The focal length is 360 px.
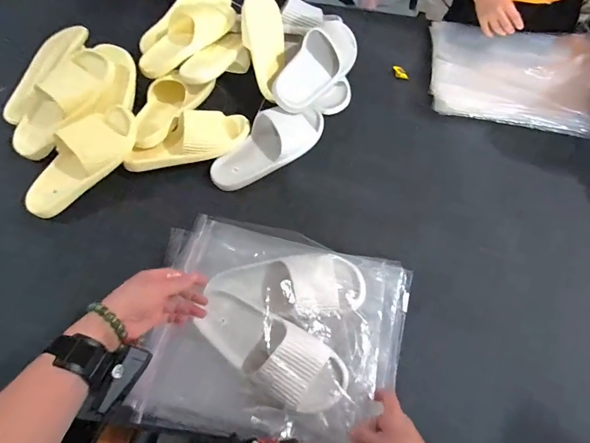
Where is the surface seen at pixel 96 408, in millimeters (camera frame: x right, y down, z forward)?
(-207, 196, 435)

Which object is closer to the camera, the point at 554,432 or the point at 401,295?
the point at 401,295

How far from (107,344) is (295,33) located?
73.6cm

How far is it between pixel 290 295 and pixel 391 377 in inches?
8.19

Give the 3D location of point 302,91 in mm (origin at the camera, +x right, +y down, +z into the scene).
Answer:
(19, -272, 737)

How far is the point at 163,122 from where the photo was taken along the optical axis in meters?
0.796

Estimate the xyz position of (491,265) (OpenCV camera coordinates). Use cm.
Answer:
(48.6, 10.8, 85.9)

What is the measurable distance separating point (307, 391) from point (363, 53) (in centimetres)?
71.2

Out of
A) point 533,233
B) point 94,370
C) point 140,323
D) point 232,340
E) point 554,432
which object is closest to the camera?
point 94,370

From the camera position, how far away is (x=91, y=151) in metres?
0.713

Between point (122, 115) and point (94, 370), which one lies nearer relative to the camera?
point (94, 370)

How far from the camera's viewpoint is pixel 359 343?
1.946ft

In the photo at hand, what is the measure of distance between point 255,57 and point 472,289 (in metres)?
0.748

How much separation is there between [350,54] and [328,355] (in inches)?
24.88

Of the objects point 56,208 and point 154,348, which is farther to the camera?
point 56,208

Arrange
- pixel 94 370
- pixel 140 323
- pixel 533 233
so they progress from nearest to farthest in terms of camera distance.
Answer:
pixel 94 370, pixel 140 323, pixel 533 233

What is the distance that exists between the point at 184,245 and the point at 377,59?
1.947ft

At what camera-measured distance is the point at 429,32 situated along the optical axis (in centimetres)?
84.6

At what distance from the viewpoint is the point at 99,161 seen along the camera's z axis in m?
0.722

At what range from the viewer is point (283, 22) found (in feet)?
2.708

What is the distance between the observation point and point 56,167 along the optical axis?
733 millimetres

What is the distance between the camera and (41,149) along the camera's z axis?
76.9 cm

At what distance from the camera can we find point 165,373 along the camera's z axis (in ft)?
2.019
